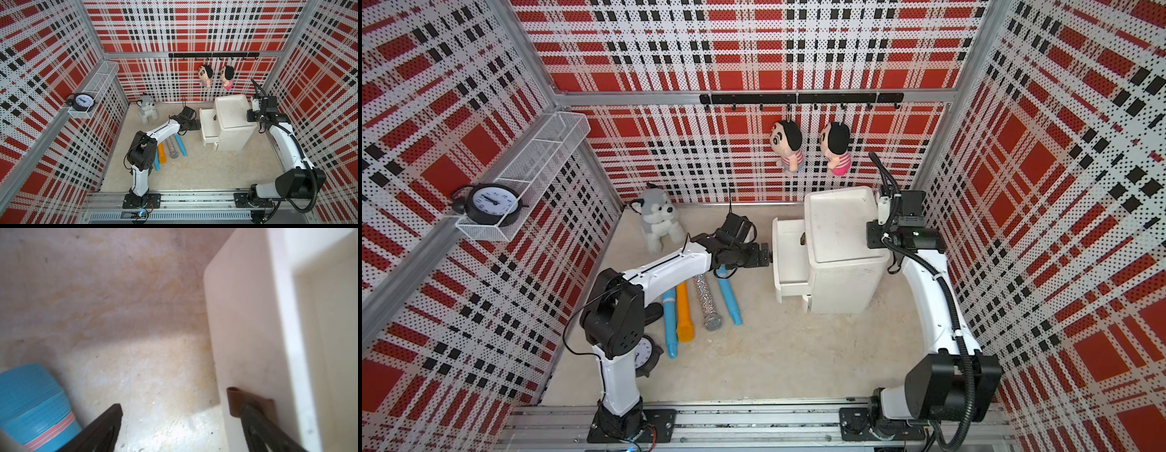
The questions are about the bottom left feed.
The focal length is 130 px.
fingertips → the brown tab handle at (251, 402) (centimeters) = 5
